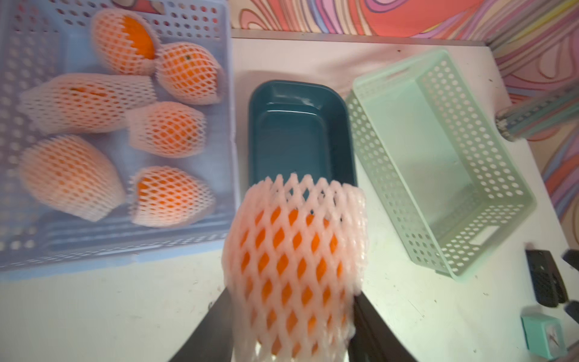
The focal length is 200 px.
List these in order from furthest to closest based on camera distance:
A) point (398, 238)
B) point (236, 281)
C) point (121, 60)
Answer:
point (398, 238) → point (121, 60) → point (236, 281)

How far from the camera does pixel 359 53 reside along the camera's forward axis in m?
0.456

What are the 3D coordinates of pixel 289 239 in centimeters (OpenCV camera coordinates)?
(0.0, 2.2, 7.7)

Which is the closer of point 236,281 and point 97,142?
point 236,281

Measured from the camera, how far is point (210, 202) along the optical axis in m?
0.289

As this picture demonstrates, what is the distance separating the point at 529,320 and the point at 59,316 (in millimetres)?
784

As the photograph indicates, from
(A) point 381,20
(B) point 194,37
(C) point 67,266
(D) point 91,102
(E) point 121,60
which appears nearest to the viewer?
(C) point 67,266

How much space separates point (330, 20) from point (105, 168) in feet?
1.601

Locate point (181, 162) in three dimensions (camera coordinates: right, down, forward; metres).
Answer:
(-0.170, -0.023, 0.316)

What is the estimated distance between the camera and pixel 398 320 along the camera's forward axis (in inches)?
13.81

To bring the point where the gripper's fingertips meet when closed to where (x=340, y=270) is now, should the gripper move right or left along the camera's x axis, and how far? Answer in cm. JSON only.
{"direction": "right", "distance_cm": 1.9}

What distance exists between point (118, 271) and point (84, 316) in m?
0.057

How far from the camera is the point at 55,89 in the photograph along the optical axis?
0.792ft

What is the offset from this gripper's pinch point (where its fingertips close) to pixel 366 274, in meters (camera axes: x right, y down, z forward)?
(0.133, 0.108, 0.258)

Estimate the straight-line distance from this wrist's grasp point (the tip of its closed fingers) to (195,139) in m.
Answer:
0.255

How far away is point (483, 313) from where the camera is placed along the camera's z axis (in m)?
0.394

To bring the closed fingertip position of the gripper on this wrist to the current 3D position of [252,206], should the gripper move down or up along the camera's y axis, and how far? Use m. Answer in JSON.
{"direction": "up", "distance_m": 0.039}

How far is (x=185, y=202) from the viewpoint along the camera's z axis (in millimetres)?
259

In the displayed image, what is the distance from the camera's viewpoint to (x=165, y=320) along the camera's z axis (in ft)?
0.896

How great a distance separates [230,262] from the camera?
8.1 cm

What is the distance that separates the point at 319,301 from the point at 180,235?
279 mm

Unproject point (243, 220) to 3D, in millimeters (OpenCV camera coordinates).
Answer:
(-19, 16, 83)

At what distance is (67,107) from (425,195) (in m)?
0.587

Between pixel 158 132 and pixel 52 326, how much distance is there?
0.255 meters

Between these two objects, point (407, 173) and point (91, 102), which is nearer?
point (91, 102)

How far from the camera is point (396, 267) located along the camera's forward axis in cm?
36.9

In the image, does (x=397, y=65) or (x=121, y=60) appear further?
(x=397, y=65)
